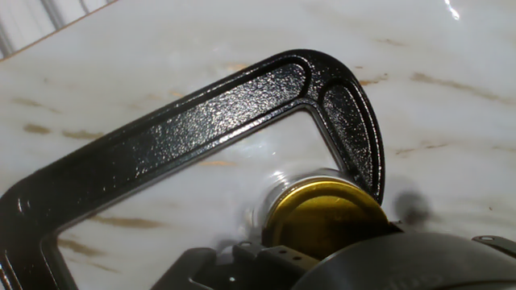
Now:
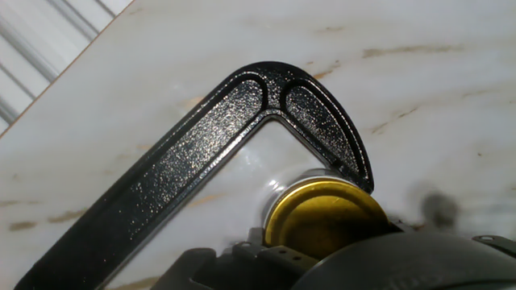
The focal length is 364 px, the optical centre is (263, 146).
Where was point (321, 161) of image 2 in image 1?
[337, 163]
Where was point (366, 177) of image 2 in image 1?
[377, 194]
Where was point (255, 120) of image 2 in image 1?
[289, 104]
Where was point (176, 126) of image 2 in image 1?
[212, 85]
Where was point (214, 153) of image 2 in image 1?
[239, 122]
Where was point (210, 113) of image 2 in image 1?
[248, 83]
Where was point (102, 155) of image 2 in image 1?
[133, 89]
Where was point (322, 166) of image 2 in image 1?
[337, 168]
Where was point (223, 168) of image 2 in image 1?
[244, 139]
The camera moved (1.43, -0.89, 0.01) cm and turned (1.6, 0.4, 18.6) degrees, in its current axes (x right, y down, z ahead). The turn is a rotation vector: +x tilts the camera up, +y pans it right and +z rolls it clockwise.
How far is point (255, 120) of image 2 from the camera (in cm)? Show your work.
In image 1: (289, 104)
Lens distortion: small
Without the rotation = (289, 104) rotated by (-1.6, -0.4, -18.6) degrees = (273, 108)
Shift in x = 273 − 255 = 18 px
Pixels from centre = 273 − 263 = 10 px
Depth = (focal length × move right − pixels from centre × move ahead) ÷ shift = (364 × 1.43 − 10 × 0.01) ÷ 18 = (520.52 − 0.1) ÷ 18 = 520.42 ÷ 18 = 28.9 cm
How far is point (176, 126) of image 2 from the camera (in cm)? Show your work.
In image 1: (212, 85)
Lens distortion: small
Without the rotation = (212, 85) rotated by (-1.6, -0.4, -18.6) degrees = (195, 115)
Shift in x = 195 − 176 = 19 px
Pixels from centre = 195 − 263 = -68 px
Depth = (focal length × move right − pixels from centre × move ahead) ÷ shift = (364 × 1.43 − (-68) × 0.01) ÷ 19 = (520.52 − (-0.68)) ÷ 19 = 521.2 ÷ 19 = 27.4 cm
